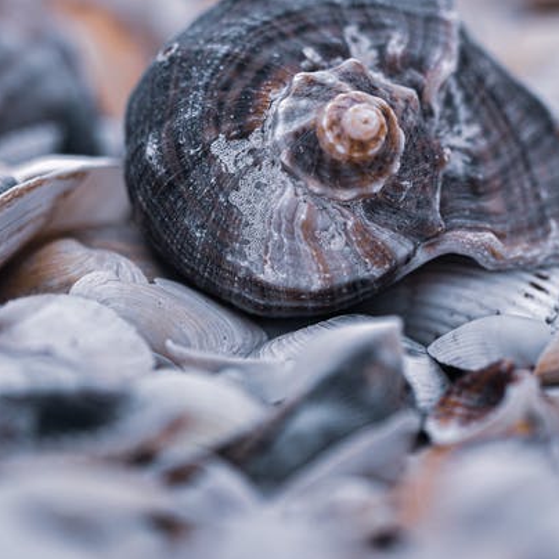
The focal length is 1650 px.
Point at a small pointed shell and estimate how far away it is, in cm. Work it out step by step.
Location: (173, 314)
Opposite edges: (76, 282), (260, 343)
Span in the image = √((260 − 76)² + (343 − 282)²) = 194 px
Physical span ≈ 2.3 cm
Distance from the camera = focal length × physical span ÷ span in the image = 1650 × 2.3 ÷ 194 = 19.6 cm
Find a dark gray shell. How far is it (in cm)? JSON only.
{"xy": [342, 201], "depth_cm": 19.8}
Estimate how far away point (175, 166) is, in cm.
20.0
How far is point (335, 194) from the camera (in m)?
0.20
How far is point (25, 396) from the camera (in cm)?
16.4
